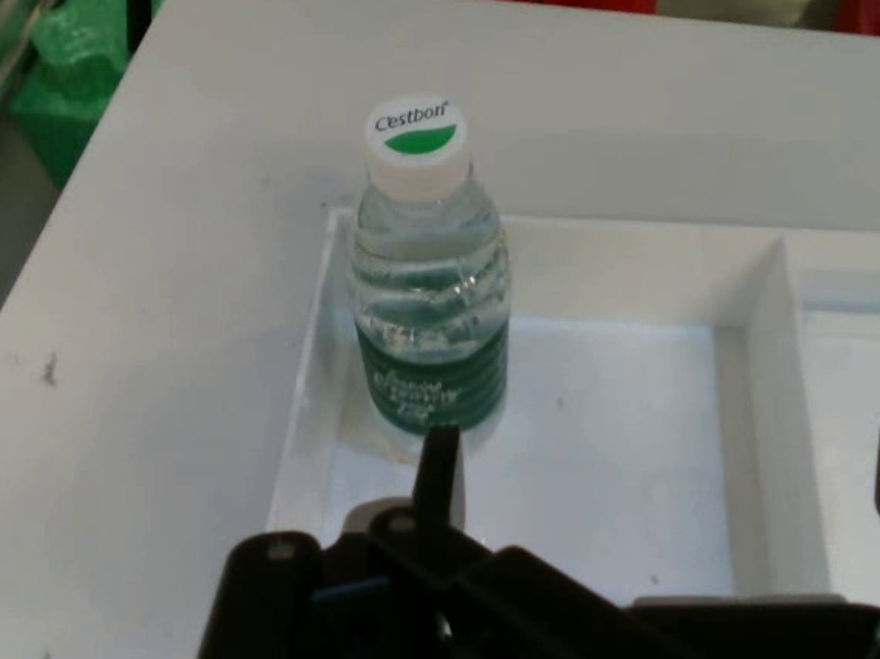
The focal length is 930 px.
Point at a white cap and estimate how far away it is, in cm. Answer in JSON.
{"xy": [420, 156], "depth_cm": 27.3}
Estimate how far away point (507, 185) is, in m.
0.514
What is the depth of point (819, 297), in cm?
42.0
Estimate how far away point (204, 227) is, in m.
0.499
